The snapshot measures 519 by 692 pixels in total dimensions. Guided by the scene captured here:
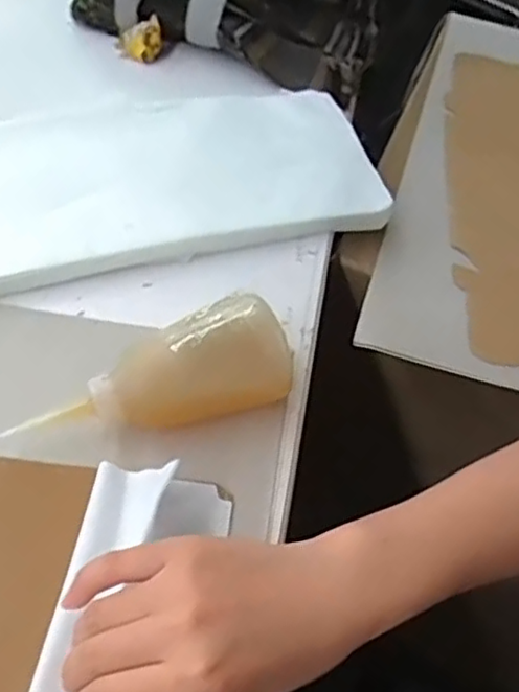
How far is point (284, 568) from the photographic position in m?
0.30

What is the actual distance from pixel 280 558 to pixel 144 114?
421 mm

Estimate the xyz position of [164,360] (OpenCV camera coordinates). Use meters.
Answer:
(-0.054, 0.009, 0.402)

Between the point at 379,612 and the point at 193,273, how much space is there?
289 millimetres

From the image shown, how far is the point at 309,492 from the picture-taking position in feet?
2.36

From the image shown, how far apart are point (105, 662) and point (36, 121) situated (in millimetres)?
472

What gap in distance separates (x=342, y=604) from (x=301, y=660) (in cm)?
3.2

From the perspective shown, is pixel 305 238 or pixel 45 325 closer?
pixel 45 325

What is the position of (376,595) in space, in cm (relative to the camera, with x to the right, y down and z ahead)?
(5.5, 11.7, 31.6)

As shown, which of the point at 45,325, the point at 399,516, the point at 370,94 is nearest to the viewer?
the point at 399,516

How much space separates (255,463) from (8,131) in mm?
370

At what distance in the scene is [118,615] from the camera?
0.29 m

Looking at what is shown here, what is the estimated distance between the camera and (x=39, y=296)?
1.603ft

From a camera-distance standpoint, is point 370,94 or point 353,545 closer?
point 353,545

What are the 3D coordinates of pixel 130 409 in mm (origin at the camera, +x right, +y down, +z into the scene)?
(-75, 38, 403)

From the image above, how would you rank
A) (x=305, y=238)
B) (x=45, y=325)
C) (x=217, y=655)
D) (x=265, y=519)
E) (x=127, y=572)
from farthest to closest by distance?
(x=305, y=238) → (x=45, y=325) → (x=265, y=519) → (x=127, y=572) → (x=217, y=655)

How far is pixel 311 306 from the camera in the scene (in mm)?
506

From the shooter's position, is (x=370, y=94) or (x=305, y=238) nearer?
(x=305, y=238)

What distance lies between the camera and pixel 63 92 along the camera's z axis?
640mm

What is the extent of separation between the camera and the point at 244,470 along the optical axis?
1.342 ft

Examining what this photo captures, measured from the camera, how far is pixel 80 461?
0.41m

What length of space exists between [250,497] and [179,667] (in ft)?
0.48

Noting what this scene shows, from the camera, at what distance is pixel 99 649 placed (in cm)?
28.2
